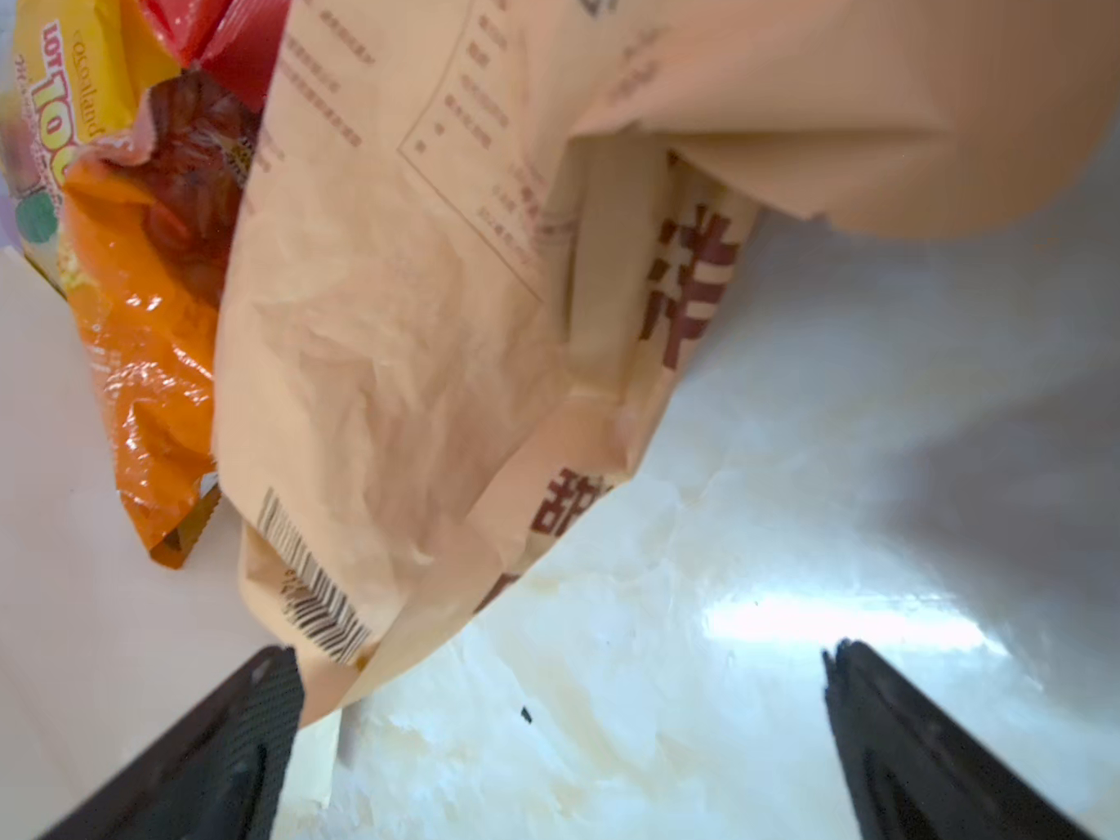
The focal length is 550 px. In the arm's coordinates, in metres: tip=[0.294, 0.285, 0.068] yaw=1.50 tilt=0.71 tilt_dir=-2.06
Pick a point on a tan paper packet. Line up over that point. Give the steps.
Tan paper packet: pixel (457, 397)
Going straight down, the gripper lands at: (696, 535)
Gap right in the image: about -0.034 m
Gap up in the image: about 0.039 m
Image right, in the arm's axes = (cos(yaw), sin(yaw)) = (cos(1.50), sin(1.50)) = (0.071, 0.997)
Image up, in the arm's axes = (-sin(yaw), cos(yaw)) = (-0.997, 0.071)
Move = gap right * image right + gap up * image up = -0.034 * (0.071, 0.997) + 0.039 * (-0.997, 0.071) = (-0.041, -0.031) m
Target = tip + move = (0.294, 0.285) + (-0.041, -0.031) = (0.253, 0.254) m
Distance to move = sqrt((-0.041)^2 + (-0.031)^2) = 0.051 m
Lined up already (within 0.02 m)? 0.051 >= 0.02, so no
